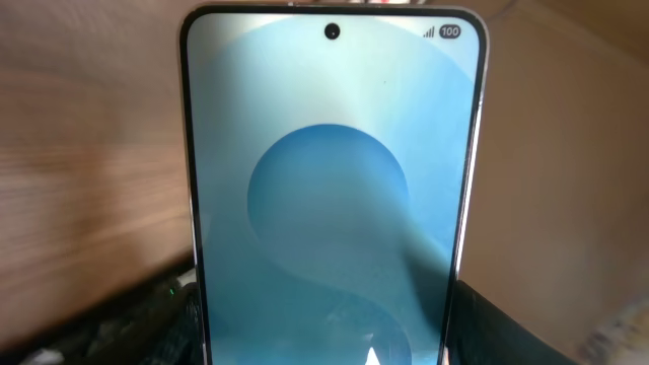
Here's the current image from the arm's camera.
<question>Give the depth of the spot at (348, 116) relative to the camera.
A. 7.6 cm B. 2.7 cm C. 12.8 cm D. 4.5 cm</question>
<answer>A</answer>
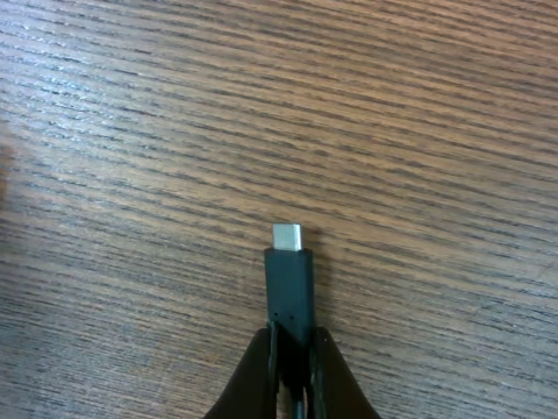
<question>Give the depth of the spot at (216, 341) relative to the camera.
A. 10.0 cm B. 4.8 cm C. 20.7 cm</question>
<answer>A</answer>
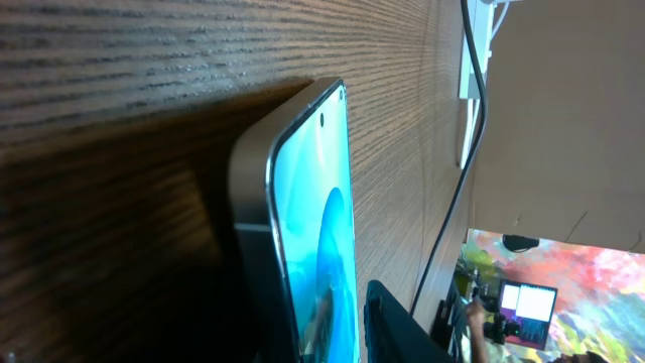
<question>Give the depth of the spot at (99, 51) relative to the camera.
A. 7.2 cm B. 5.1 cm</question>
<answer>B</answer>
